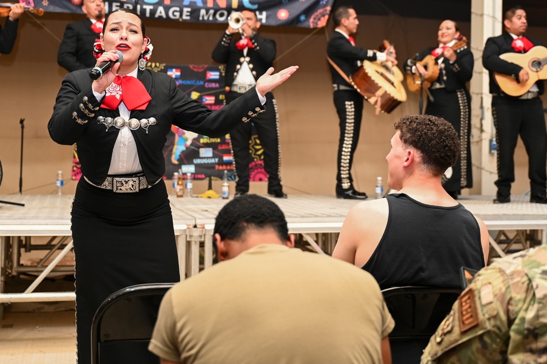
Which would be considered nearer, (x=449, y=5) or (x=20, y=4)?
(x=20, y=4)

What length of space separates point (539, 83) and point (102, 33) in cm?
469

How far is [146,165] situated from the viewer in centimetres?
272

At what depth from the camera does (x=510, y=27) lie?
21.2ft

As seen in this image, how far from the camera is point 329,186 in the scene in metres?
8.79

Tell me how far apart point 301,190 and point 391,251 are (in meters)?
6.58

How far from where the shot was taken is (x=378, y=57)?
661 centimetres

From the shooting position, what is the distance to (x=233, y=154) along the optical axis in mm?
6812

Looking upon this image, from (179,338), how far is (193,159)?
6818 mm

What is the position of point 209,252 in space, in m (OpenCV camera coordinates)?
(-0.42, 0.46, 4.52)

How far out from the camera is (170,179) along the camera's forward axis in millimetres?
8141

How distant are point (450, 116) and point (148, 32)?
3711 millimetres

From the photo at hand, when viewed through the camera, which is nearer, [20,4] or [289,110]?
[20,4]

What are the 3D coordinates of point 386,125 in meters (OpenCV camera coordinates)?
(1.47, -0.74, 8.99)

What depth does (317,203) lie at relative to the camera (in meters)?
6.24

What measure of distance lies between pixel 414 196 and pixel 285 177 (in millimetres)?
6426

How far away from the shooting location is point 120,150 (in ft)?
8.83

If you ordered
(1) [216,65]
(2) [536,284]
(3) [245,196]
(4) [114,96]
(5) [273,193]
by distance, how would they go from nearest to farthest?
(2) [536,284] < (3) [245,196] < (4) [114,96] < (5) [273,193] < (1) [216,65]

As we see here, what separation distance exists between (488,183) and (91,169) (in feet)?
19.0

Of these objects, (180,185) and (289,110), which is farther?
(289,110)

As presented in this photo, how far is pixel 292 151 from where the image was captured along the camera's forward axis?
8.71 meters

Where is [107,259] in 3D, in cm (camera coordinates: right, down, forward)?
(-65, 30, 273)

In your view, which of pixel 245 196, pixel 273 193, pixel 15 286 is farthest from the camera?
pixel 273 193
